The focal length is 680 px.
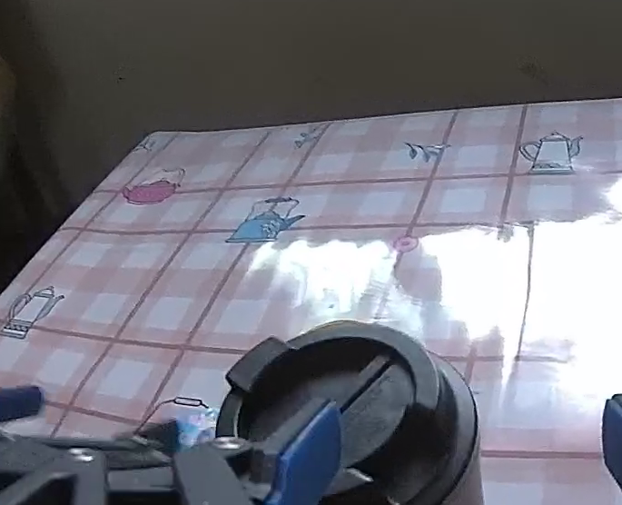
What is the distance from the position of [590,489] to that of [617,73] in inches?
38.91

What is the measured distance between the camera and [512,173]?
0.498 metres

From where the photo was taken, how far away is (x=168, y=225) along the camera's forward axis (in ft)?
1.924

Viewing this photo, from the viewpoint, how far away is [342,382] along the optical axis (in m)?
0.208

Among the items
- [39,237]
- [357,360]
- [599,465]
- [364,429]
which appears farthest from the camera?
[39,237]

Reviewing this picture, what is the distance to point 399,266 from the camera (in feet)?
1.468

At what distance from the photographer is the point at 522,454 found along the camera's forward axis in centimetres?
29.6

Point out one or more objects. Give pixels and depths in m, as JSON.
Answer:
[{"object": "black-lidded cup", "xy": [358, 437], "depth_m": 0.184}]

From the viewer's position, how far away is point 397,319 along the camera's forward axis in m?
0.405

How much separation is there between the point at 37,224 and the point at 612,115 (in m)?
1.246

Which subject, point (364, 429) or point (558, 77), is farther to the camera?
point (558, 77)

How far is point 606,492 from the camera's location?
0.263 m

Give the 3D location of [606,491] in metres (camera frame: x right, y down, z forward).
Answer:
(0.125, 0.107, 0.263)

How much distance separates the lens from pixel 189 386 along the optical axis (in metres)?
0.413

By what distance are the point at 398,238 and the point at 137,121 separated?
1.012 m

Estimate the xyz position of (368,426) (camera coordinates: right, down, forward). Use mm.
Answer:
(15, 49, 186)

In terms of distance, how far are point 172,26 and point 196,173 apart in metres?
0.675

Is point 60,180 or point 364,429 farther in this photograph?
point 60,180
